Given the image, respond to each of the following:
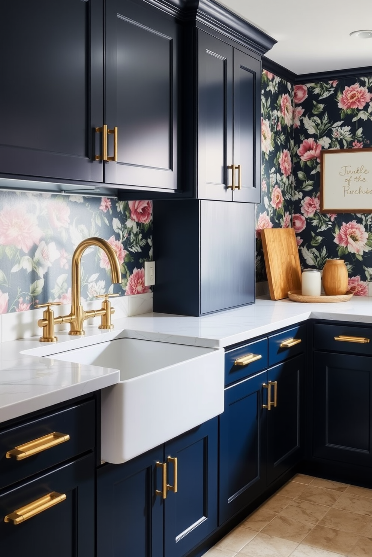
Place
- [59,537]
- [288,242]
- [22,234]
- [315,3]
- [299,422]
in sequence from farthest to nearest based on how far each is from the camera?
[288,242] > [299,422] > [315,3] > [22,234] > [59,537]

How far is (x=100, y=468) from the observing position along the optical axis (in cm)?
178

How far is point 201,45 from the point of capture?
2.63 metres

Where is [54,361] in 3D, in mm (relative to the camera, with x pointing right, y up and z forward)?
(-411, -259, 1897)

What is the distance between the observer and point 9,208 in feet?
7.23

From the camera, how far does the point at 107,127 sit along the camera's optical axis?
214cm

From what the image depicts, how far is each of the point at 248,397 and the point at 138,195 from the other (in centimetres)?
100

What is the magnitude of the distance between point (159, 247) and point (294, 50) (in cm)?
140

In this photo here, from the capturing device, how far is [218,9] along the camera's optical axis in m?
2.66

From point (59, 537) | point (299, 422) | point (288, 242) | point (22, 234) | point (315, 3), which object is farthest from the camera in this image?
point (288, 242)

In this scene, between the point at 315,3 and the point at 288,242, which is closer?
the point at 315,3

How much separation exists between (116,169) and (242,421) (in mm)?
1178

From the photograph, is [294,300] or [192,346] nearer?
[192,346]

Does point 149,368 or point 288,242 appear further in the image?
point 288,242

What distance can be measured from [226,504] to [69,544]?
3.19 ft

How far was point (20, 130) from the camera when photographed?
5.92ft

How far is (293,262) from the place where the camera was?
393 centimetres

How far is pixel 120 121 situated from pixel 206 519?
1.55 meters

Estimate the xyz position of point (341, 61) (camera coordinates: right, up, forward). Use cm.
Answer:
(91, 128, 358)

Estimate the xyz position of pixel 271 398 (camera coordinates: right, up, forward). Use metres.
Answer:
(0.40, -0.56, 2.82)

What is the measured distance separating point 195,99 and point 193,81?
0.08 meters

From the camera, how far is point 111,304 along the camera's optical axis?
9.02ft

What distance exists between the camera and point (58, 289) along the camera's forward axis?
2.43 metres
